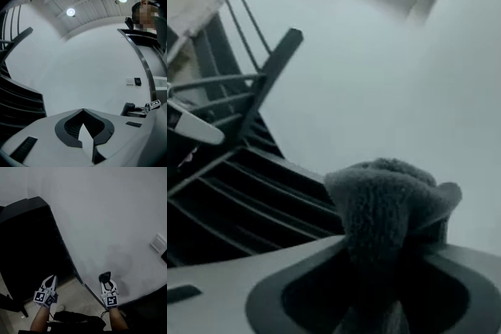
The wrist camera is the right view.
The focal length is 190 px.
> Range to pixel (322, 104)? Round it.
It's about 265 centimetres away.
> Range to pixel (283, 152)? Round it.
It's about 266 centimetres away.
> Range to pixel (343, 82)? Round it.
It's about 263 centimetres away.
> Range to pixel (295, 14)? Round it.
It's about 261 centimetres away.
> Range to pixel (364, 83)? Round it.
It's about 262 centimetres away.
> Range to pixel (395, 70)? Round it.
It's about 260 centimetres away.
